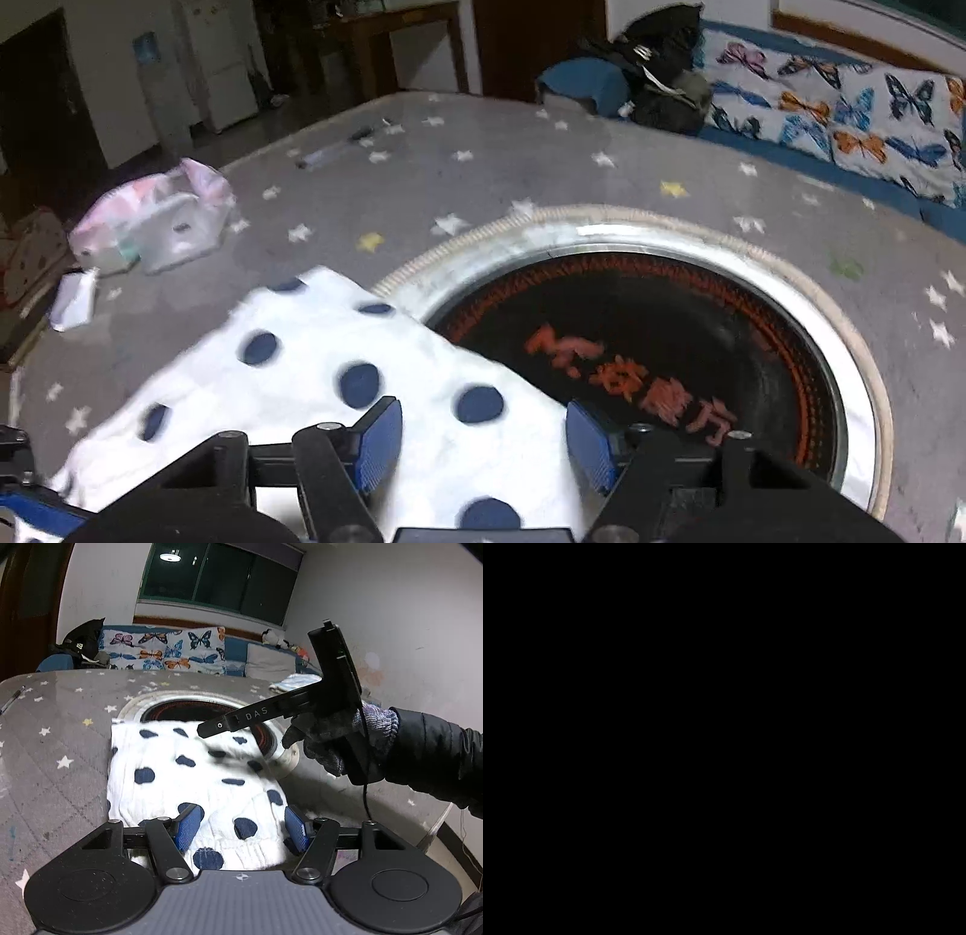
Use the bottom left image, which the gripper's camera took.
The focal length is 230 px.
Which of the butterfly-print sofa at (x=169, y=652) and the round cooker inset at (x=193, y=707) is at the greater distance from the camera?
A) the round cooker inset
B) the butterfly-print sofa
B) the butterfly-print sofa
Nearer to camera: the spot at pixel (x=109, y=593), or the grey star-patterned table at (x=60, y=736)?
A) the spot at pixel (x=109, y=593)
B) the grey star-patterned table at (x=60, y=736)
B) the grey star-patterned table at (x=60, y=736)
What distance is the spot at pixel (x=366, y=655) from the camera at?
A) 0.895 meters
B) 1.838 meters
B) 1.838 meters
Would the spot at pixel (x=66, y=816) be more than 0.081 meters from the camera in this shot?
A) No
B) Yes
B) Yes
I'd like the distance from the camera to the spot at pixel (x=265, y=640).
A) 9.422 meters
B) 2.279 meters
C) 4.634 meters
B) 2.279 meters
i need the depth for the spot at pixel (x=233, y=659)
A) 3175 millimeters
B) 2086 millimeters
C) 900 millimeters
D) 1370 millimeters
B) 2086 millimeters
